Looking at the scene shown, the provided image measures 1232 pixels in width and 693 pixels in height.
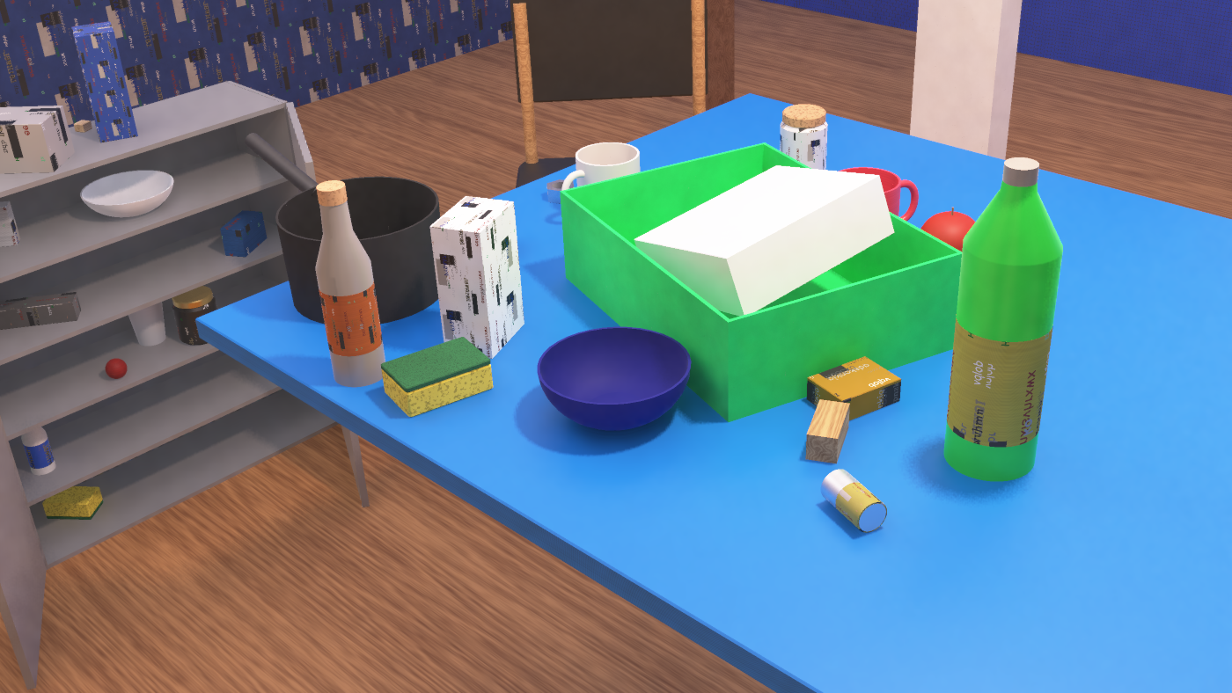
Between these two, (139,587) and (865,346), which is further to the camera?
(139,587)

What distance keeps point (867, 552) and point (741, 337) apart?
0.269m

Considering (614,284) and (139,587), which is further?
(139,587)

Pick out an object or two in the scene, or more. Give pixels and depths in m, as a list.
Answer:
- block (827, 431): 1.337 m
- pot (370, 217): 1.774 m

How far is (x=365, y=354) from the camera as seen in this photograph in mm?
1494

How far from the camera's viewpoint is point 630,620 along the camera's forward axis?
2.368m

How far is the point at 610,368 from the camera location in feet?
4.874

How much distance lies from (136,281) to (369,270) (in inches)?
52.39

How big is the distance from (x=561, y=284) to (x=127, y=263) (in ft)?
4.399

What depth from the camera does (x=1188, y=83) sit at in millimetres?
4628

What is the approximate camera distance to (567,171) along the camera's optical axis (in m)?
2.040

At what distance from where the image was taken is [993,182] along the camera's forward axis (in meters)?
1.935

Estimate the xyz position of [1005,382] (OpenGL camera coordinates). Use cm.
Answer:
(36.1, -3.3, -124.7)

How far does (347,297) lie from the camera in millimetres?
1455

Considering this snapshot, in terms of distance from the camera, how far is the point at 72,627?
2416 millimetres

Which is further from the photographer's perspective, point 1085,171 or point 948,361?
point 1085,171

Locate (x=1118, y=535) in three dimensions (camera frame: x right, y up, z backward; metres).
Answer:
(0.457, -0.171, -1.222)

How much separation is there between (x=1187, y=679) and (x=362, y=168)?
11.732 feet
